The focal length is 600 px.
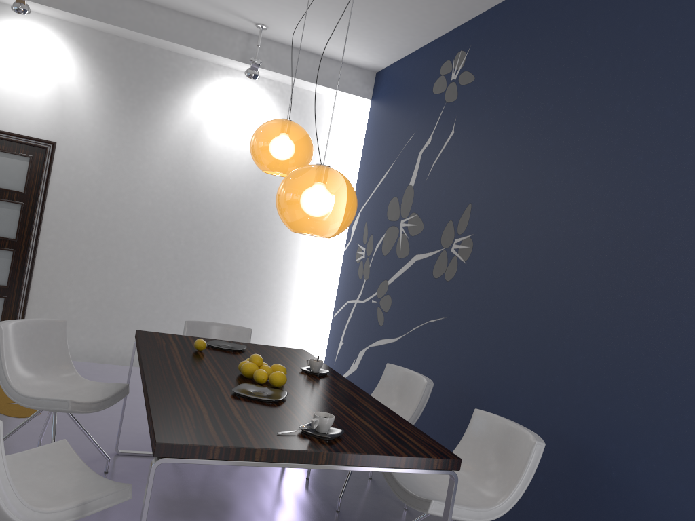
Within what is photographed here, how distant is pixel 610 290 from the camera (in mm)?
2996

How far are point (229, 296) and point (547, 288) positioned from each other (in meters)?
3.83

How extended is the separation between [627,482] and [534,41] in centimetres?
273

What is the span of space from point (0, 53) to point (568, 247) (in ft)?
17.2

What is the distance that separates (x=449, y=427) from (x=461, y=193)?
168 centimetres

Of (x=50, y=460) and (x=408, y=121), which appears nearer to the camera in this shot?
(x=50, y=460)

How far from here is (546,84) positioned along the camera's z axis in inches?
147

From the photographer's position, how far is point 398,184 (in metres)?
5.52

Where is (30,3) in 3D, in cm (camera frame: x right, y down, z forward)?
(-282, -229, 537)

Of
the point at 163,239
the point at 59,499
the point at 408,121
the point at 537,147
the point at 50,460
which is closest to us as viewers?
the point at 59,499

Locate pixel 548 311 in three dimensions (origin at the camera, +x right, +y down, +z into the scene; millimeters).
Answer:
(1129, 288, 3387)

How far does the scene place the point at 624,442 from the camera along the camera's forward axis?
9.08ft

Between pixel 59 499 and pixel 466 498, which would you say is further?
pixel 466 498

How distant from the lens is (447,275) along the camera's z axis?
445cm

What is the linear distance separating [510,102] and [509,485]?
2.51 meters

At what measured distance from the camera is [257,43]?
573 centimetres

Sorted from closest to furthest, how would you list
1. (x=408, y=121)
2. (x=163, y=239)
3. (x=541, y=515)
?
1. (x=541, y=515)
2. (x=408, y=121)
3. (x=163, y=239)

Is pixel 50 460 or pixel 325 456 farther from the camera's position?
pixel 50 460

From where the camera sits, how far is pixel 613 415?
9.36 feet

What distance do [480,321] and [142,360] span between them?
2.14 meters

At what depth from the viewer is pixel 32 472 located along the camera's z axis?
2.24 m

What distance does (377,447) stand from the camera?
223 centimetres

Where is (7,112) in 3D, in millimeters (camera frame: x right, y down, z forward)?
(-3139, -1370, 5561)
